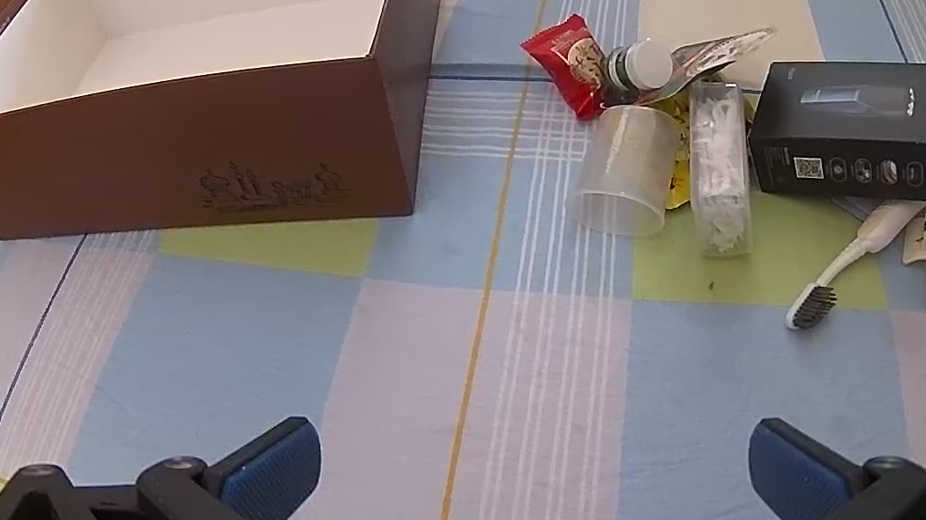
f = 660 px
With scissors working down from the picture's top, which of the red snack packet at (x=570, y=63) or the tipped plastic cup do they reach first?
the red snack packet
Dragging the tipped plastic cup to the right in the image: toward the centre or away from the centre?
away from the centre
